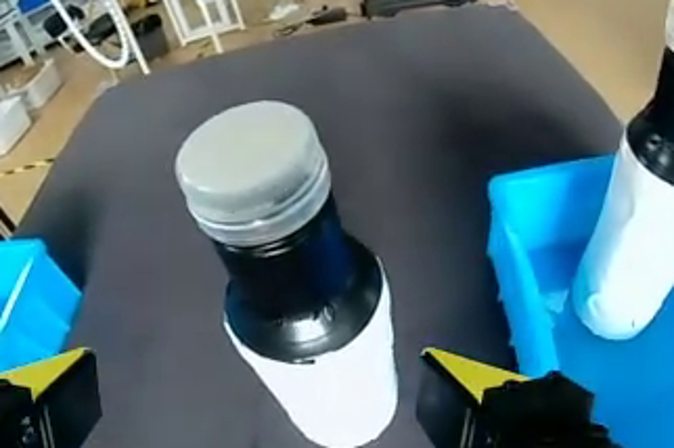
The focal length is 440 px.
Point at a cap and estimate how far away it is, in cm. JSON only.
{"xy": [252, 168], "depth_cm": 11.1}
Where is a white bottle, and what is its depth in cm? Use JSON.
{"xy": [647, 258], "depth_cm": 16.2}
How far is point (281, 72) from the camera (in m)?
0.562
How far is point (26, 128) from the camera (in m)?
2.583
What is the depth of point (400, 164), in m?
0.384
